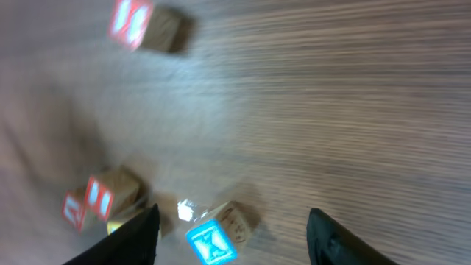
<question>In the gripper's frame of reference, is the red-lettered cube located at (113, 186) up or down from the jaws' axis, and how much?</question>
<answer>down: 55 millimeters</answer>
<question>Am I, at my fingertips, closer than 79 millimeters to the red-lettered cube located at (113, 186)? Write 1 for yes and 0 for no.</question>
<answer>0</answer>
